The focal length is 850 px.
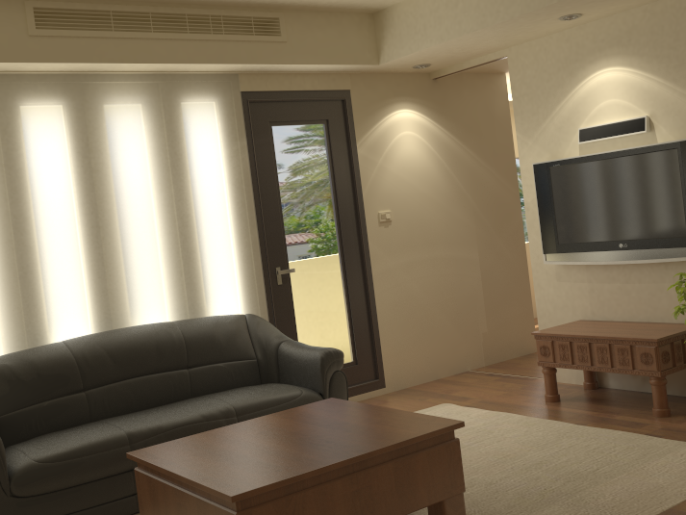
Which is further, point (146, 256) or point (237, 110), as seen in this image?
point (237, 110)

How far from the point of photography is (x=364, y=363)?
22.4 feet

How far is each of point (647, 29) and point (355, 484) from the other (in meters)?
3.74

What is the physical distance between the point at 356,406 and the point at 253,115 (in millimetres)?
2747

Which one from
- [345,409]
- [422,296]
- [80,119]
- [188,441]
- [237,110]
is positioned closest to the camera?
[188,441]

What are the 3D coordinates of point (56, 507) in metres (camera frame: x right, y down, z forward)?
(-1.46, 1.27, 4.34)

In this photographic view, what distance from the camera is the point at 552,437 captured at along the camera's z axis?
5.13 meters

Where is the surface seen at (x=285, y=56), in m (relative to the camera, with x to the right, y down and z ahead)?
(-0.42, -1.45, 6.12)

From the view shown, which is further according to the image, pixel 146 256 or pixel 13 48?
pixel 146 256

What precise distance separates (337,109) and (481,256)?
1.92 m

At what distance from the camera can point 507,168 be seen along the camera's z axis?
7837 millimetres

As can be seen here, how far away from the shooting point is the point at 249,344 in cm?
575

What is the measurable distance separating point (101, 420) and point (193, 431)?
60 cm

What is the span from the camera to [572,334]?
18.8 feet

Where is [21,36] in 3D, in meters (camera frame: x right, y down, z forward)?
(-1.92, -1.32, 5.04)

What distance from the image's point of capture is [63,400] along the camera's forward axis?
4968 millimetres

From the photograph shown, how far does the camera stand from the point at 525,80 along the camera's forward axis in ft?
21.2

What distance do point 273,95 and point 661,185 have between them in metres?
2.83

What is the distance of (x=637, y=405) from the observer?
18.5 feet

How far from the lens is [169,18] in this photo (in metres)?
5.74

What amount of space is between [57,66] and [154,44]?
2.10 ft

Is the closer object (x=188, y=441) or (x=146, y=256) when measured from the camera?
(x=188, y=441)

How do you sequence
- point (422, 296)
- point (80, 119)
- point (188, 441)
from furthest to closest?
point (422, 296) → point (80, 119) → point (188, 441)
